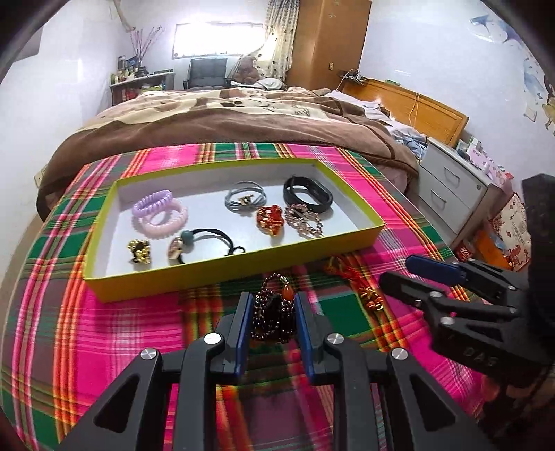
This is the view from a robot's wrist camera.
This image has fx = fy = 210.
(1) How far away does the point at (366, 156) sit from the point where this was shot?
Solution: The depth is 76.3 centimeters.
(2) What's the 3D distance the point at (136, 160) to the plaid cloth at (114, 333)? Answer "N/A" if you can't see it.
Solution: roughly 30.9 centimeters
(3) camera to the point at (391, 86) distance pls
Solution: Around 123.9 centimeters.
